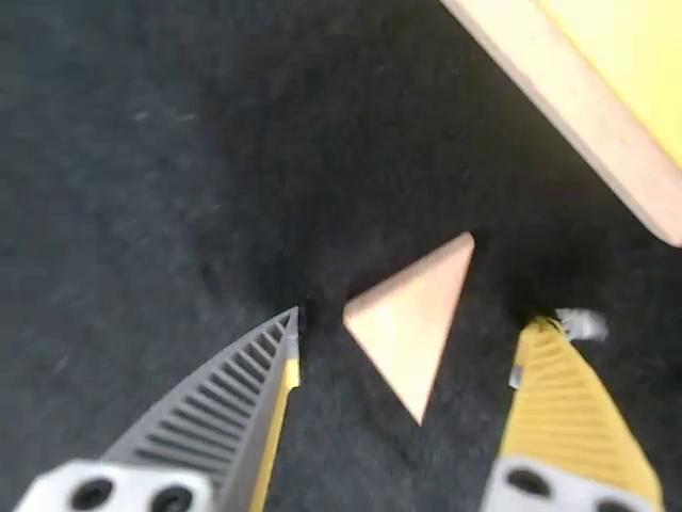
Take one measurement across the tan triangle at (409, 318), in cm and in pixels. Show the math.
Physical size ≈ 2.4 cm
Endpoints: (351, 300), (449, 330)
Size in the image = √((449 − 351)² + (330 − 300)²) = 102 px
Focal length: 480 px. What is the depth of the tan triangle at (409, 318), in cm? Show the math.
Distance = focal length × physical size / size in the image = 480 × 2.4 / 102 = 11.3 cm
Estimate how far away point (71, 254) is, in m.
0.12
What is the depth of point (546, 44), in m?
0.09
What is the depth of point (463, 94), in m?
0.10
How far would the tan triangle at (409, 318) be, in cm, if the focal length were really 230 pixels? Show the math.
Distance = focal length × physical size / size in the image = 230 × 2.4 / 102 = 5.4 cm
